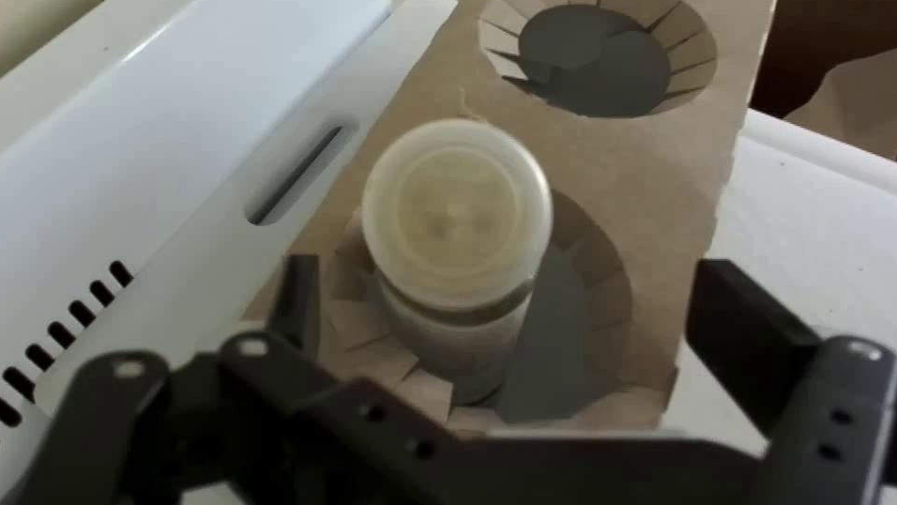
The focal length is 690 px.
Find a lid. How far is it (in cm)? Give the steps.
Pixel: (456, 192)
Edges: (375, 262), (538, 165)
Size in pixels = √((538 − 375)² + (262 − 165)²) = 190 px
Actual size ≈ 4.5 cm
Depth = focal length × actual size ÷ size in pixels = 690 × 4.5 ÷ 190 = 16.3 cm
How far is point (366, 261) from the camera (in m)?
0.201
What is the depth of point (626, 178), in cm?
21.1
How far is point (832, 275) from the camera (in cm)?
27.8
